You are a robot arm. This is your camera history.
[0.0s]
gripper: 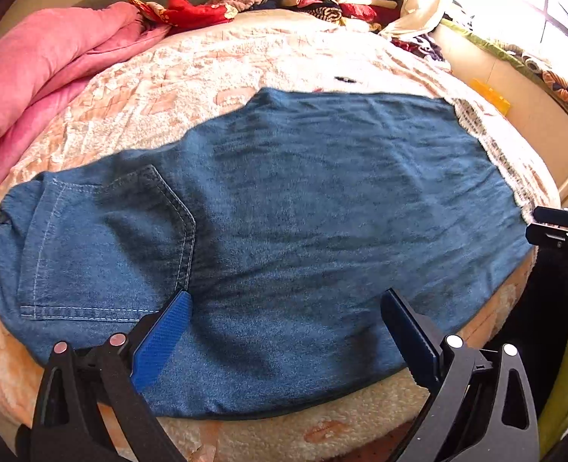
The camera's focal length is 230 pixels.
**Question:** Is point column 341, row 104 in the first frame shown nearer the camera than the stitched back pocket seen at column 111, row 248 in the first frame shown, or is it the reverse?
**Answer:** stitched back pocket seen at column 111, row 248 in the first frame shown

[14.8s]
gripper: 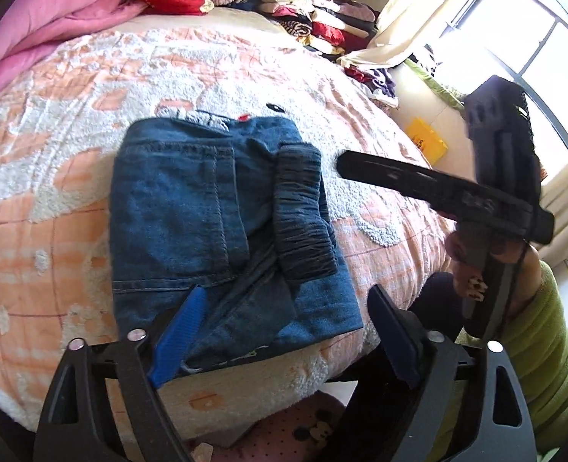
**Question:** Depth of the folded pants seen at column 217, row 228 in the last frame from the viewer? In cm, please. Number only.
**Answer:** 13.6

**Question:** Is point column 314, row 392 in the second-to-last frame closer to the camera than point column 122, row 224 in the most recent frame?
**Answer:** yes

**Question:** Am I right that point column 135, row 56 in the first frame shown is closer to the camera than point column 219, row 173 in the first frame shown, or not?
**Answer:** no

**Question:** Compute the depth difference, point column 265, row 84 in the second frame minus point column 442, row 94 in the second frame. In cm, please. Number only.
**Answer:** -83.1

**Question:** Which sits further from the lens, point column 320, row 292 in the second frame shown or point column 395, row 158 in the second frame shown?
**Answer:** point column 395, row 158 in the second frame shown

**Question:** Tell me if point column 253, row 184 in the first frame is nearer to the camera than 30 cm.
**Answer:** yes

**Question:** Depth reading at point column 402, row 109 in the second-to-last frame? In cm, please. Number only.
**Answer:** 19.0

